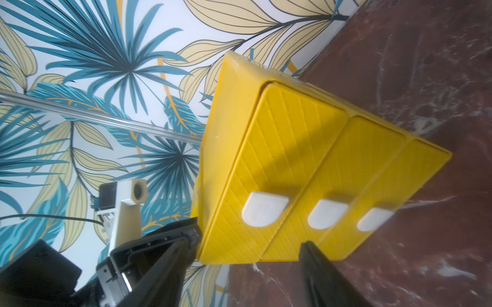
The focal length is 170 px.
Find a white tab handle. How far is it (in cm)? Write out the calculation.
Location: (264, 209)
Endpoints: (244, 206), (281, 213)
Span in pixels = √((281 − 244)² + (213 − 206)²) = 38 px
True span ≈ 3.4 cm
Distance from the camera = focal length × true span / span in pixels = 170 × 3.4 / 38 = 15.2 cm
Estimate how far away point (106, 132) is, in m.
0.741
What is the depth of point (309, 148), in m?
0.133
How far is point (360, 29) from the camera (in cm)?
31.9
